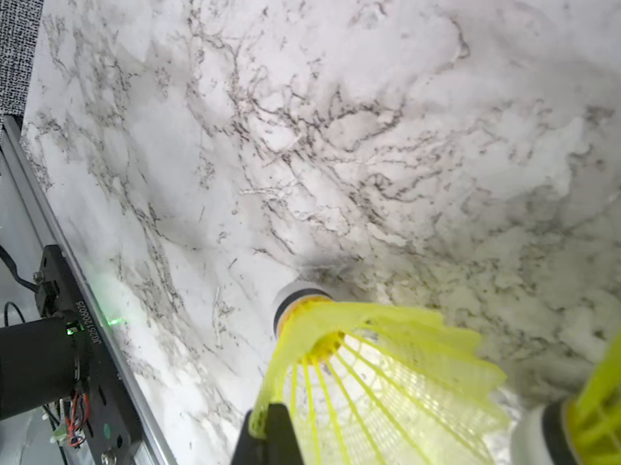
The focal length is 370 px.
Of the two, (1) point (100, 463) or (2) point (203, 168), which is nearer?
(2) point (203, 168)

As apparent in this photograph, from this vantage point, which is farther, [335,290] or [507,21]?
[335,290]

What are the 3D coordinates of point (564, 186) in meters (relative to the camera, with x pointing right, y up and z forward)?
(0.071, 0.012, 0.114)

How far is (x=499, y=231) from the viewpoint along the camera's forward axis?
0.12 meters

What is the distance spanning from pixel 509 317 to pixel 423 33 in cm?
9.3

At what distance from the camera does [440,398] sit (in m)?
0.13

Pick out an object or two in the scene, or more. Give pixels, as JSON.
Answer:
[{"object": "shuttlecock", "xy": [371, 398]}]

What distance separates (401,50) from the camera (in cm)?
13.8

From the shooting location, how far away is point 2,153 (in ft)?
1.44

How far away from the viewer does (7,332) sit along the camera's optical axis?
0.25m

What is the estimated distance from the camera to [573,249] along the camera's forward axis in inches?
4.47

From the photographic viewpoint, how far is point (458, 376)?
0.417 feet

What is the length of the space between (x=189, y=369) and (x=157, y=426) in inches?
2.30

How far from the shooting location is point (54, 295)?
310 mm

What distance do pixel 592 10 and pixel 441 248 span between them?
0.239 feet

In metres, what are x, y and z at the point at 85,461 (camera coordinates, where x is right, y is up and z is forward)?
(-0.197, -0.187, 0.303)

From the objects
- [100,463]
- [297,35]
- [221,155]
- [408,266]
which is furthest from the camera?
[100,463]

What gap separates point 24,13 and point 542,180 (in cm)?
53.5
